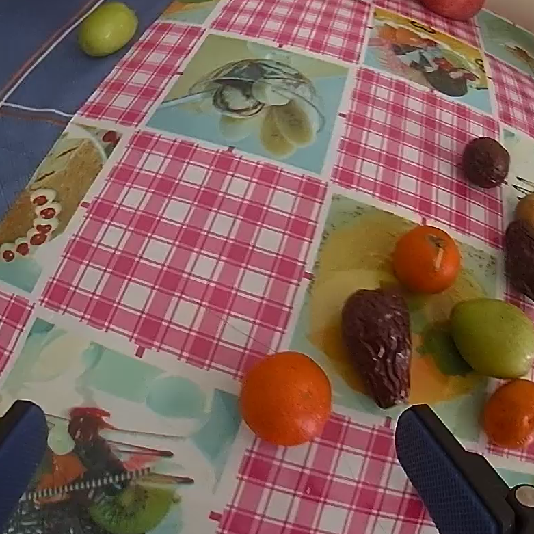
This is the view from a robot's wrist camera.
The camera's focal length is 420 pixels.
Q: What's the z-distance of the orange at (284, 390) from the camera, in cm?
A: 15.6 cm
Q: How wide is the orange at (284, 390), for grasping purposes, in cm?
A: 3.7 cm
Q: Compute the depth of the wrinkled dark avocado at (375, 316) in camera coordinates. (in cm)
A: 17.0 cm
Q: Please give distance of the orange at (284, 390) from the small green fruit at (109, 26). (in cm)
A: 27.4 cm
